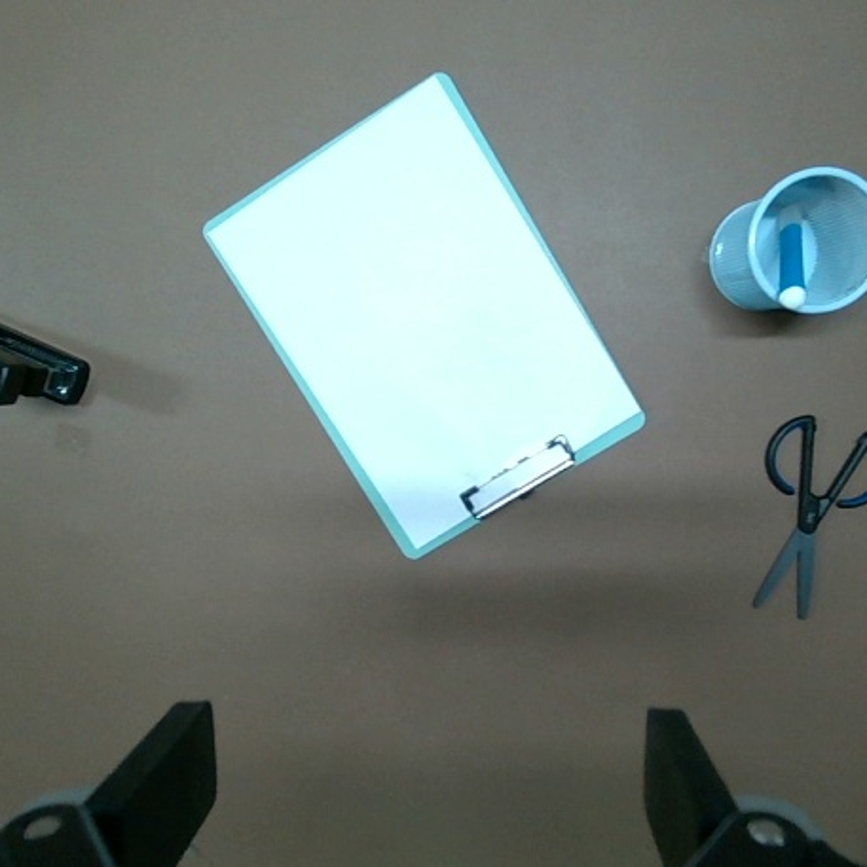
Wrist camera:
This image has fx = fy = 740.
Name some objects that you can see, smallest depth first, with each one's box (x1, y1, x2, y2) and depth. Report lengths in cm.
1. blue marker: [778, 205, 806, 311]; 44.7 cm
2. clipboard with white paper: [205, 74, 643, 558]; 56.5 cm

